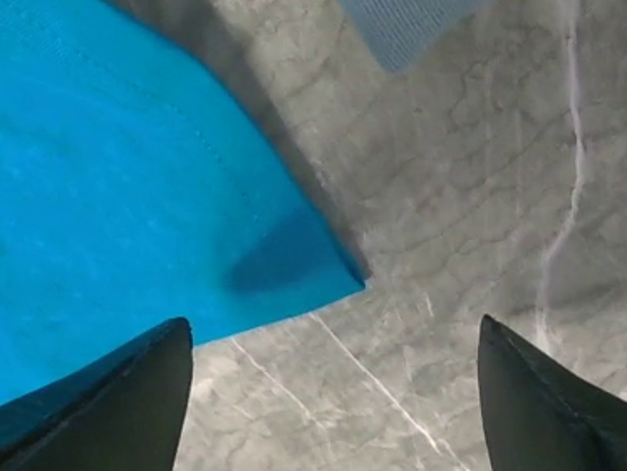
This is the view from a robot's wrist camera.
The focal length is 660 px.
> the depth at the spot at pixel [404, 310]?
roughly 15.9cm
> Guess how far the spot at pixel [595, 315] is from the lens.
roughly 14.9cm
> How far is the spot at pixel [595, 315] from the spot at pixel [388, 367]?
roughly 5.2cm
